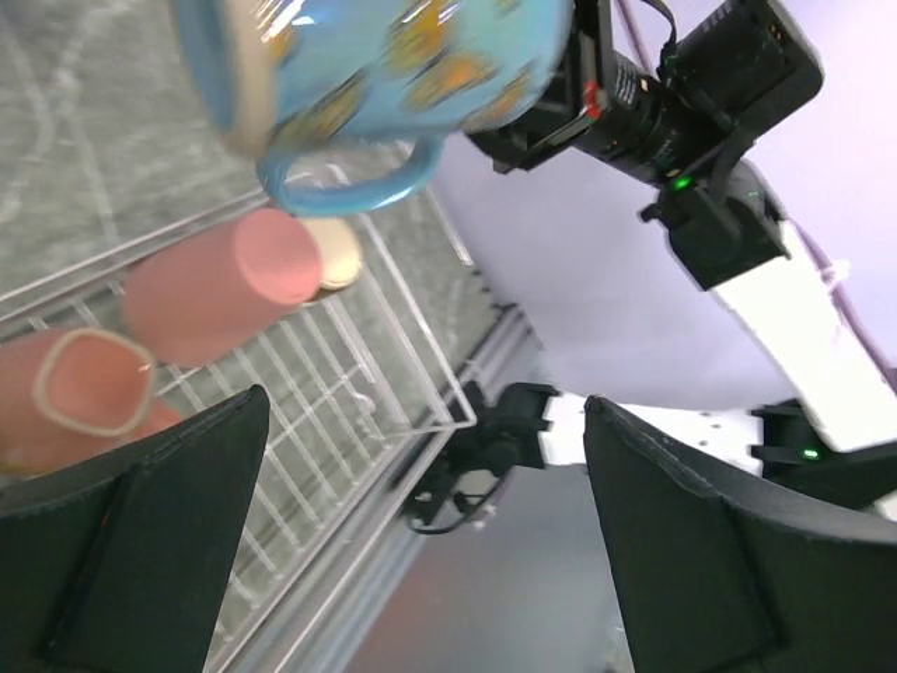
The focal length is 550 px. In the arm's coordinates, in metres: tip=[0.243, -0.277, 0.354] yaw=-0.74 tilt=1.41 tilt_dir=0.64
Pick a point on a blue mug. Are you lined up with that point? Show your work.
Blue mug: at (297, 77)
Spot straight below the gripper: (47, 508)
Gap right in the image ~ -0.049 m (as if seen from straight overhead; perspective puts the point's pixel right of the landing spot)
Gap up in the image ~ 0.088 m
Image right, in the arm's axes = (cos(yaw), sin(yaw)) = (cos(-0.74), sin(-0.74)) = (0.738, -0.674)
Image up, in the arm's axes = (-sin(yaw), cos(yaw)) = (0.674, 0.738)
Move = gap right * image right + gap up * image up = -0.049 * (0.738, -0.674) + 0.088 * (0.674, 0.738) = (0.023, 0.098) m
Target = tip + move = (0.243, -0.277) + (0.023, 0.098) = (0.266, -0.179) m
Distance to move = sqrt(0.023**2 + 0.098**2) = 0.101 m
Lined up (within 0.02 m)? 0.101 >= 0.02, so no
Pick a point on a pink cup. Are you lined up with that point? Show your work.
Pink cup: at (216, 288)
Spot straight below the gripper: (47, 508)
Gap right in the image ~ 0.014 m
Gap up in the image ~ 0.113 m
Image right, in the arm's axes = (cos(yaw), sin(yaw)) = (cos(-0.74), sin(-0.74)) = (0.738, -0.674)
Image up, in the arm's axes = (-sin(yaw), cos(yaw)) = (0.674, 0.738)
Move = gap right * image right + gap up * image up = 0.014 * (0.738, -0.674) + 0.113 * (0.674, 0.738) = (0.086, 0.074) m
Target = tip + move = (0.243, -0.277) + (0.086, 0.074) = (0.329, -0.203) m
Distance to move = sqrt(0.086**2 + 0.074**2) = 0.113 m
Lined up (within 0.02 m)? 0.113 >= 0.02, so no
